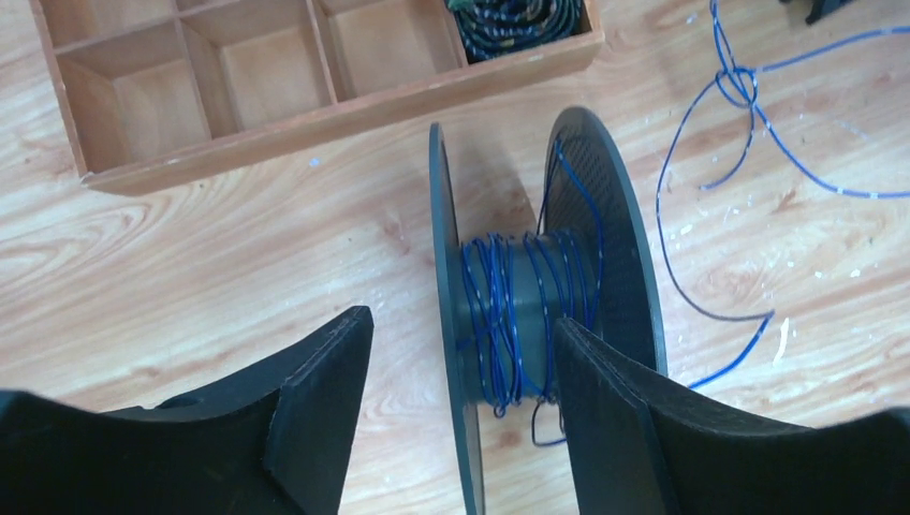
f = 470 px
Query: After a left-right mirror of this image, would the part of the wooden tray at (x=206, y=85) sit in the left or right half?
Result: right
Query: To centre the spool at (x=627, y=324) in view, should the wrist camera pan left or right?
Result: right
Query: Is the spool at (x=627, y=324) closer to the left or right edge of the photo?
Result: right
